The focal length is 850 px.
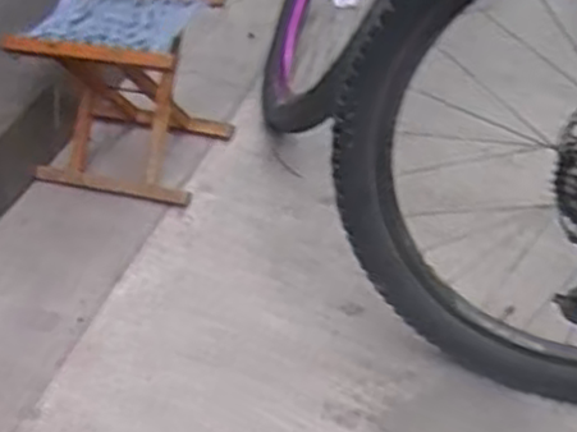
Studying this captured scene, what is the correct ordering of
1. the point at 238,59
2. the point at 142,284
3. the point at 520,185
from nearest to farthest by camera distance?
the point at 142,284
the point at 520,185
the point at 238,59

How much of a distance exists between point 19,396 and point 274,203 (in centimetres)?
56.7

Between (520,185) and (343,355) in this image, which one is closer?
(343,355)

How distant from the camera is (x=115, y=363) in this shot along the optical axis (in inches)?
46.75

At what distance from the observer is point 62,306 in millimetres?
1278

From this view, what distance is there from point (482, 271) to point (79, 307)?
59.3 cm

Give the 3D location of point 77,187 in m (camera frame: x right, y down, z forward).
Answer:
(-0.374, -0.051, 1.476)

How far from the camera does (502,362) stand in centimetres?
121.2

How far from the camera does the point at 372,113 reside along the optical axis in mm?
1090

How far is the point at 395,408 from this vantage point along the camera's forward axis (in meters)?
1.17

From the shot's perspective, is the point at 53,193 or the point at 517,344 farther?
the point at 53,193

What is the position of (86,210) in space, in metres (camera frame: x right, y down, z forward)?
(-0.351, -0.010, 1.444)

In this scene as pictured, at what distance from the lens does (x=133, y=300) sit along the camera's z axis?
1.30 metres

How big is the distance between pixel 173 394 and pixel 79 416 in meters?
0.13

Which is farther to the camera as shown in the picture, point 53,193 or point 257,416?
point 53,193

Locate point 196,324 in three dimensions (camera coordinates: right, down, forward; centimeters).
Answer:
(-14.0, 16.4, 126.8)

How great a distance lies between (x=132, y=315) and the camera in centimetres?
127.1

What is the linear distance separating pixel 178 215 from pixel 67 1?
412 mm

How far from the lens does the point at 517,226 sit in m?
1.16

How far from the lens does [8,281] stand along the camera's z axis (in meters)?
1.32

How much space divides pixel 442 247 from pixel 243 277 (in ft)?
1.09

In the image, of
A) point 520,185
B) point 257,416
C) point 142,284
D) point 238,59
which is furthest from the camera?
point 238,59

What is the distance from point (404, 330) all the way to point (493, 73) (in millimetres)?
749
